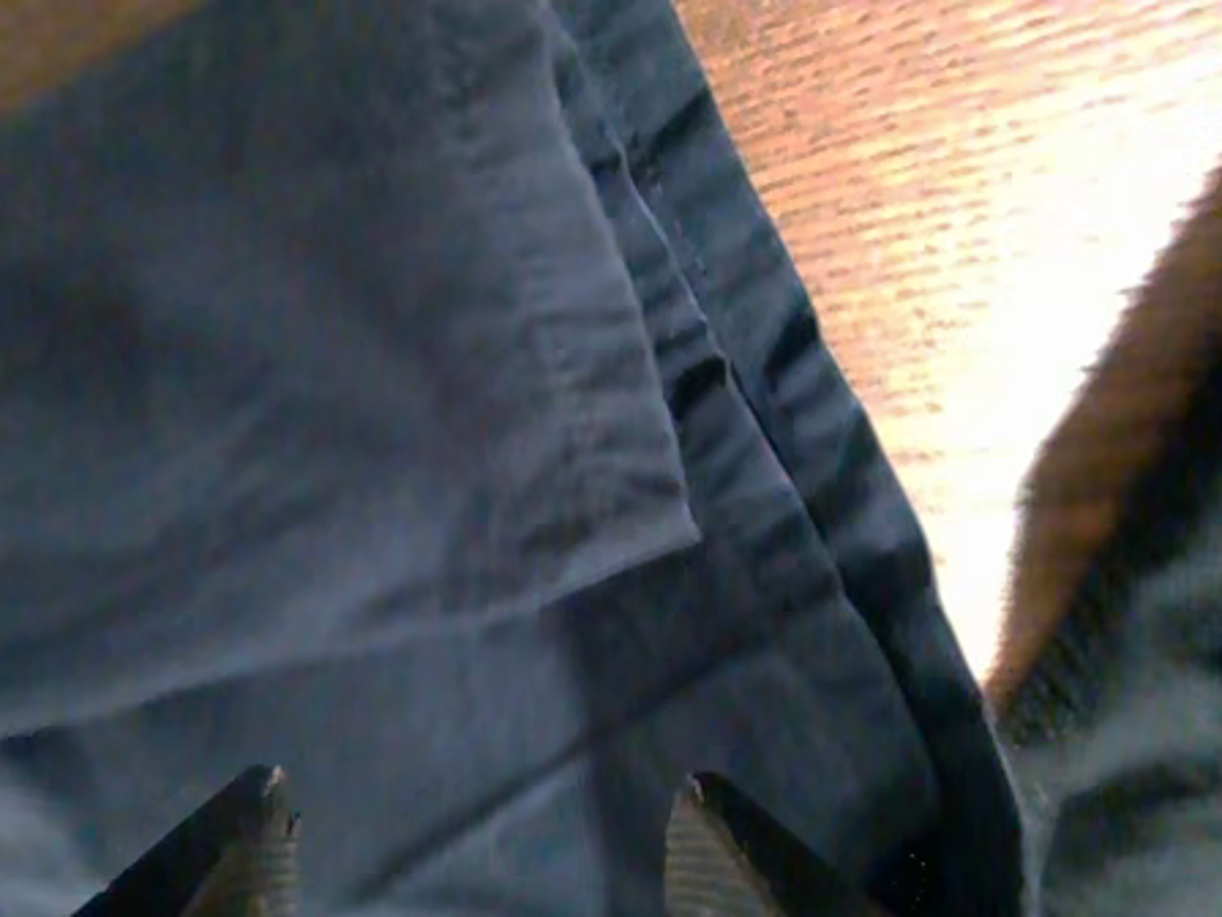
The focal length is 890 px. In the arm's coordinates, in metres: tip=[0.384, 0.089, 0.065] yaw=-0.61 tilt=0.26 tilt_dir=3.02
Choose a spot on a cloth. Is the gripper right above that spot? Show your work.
Cloth: pixel (508, 290)
Where the gripper would land: (569, 510)
Error right in the picture: about -0.012 m
Error up in the picture: about 0.034 m
Picture right, in the arm's axes = (cos(yaw), sin(yaw)) = (cos(-0.61), sin(-0.61)) = (0.820, -0.573)
Picture up, in the arm's axes = (-sin(yaw), cos(yaw)) = (0.573, 0.820)
Move = error right * picture right + error up * picture up = -0.012 * (0.820, -0.573) + 0.034 * (0.573, 0.820) = (0.010, 0.035) m
Goal = tip + move = (0.384, 0.089) + (0.010, 0.035) = (0.394, 0.124) m
Distance to move = sqrt(0.010^2 + 0.035^2) = 0.036 m
Lined up (within 0.02 m)? 0.036 >= 0.02, so no
